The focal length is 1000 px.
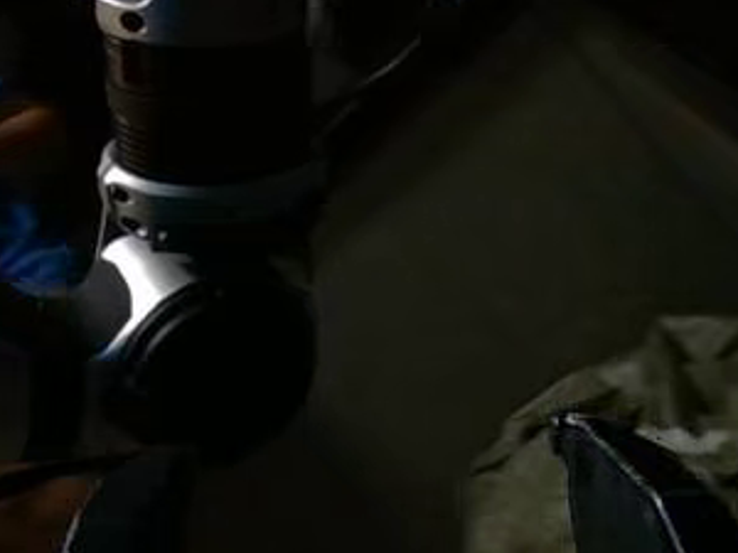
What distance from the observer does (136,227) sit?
30.3cm

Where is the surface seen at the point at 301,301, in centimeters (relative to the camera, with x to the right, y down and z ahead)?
(-2.1, 0.7, 30.6)

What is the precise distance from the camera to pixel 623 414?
1.06 meters

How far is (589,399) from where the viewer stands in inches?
43.18

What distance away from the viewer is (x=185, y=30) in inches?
10.86

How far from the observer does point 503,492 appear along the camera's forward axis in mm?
1055

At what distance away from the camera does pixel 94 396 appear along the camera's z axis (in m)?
0.29

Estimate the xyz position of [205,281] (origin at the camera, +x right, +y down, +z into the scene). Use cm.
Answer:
(-4.9, 0.1, 29.5)

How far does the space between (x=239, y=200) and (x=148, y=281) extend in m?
0.04

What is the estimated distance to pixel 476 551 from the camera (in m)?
1.06

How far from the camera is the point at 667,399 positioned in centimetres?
100.9

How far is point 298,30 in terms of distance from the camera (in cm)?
28.7

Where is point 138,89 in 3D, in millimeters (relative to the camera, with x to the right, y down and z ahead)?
(-66, -54, 284)
